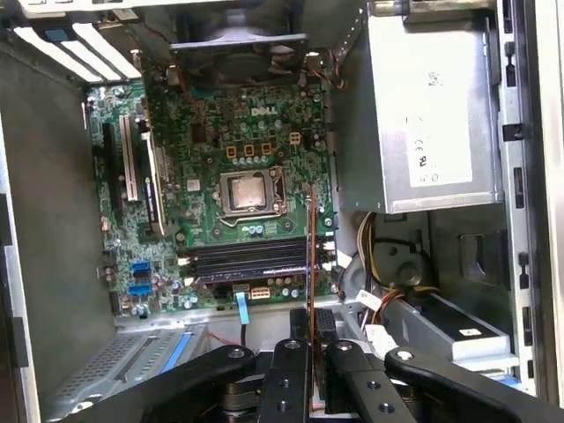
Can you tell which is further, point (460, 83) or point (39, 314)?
point (39, 314)

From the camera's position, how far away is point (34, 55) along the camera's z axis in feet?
0.920

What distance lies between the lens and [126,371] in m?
0.284

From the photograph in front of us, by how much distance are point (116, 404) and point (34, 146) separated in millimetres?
272

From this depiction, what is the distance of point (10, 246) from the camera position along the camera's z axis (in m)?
0.211

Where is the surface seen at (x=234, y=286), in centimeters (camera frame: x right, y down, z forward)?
(-5.0, 7.5, 36.5)

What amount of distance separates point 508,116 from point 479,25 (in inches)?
2.53

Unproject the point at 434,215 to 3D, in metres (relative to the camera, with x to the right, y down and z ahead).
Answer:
(0.163, 0.000, 0.372)

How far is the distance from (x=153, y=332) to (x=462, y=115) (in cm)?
35.0

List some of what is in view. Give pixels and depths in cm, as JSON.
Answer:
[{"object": "square silver processor socket", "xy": [248, 193], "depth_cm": 36.4}, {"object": "green motherboard", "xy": [204, 150], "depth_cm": 36.5}, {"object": "grey metal power supply box", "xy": [432, 115], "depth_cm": 22.9}]

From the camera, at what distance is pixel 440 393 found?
93 millimetres

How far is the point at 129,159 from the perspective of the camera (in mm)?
349

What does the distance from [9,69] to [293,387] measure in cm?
30.6

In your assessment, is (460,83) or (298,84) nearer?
(460,83)

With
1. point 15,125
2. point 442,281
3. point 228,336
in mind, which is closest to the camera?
point 15,125

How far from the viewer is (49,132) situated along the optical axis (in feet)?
0.975

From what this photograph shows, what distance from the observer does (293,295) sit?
0.368 meters

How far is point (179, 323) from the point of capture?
38.4cm
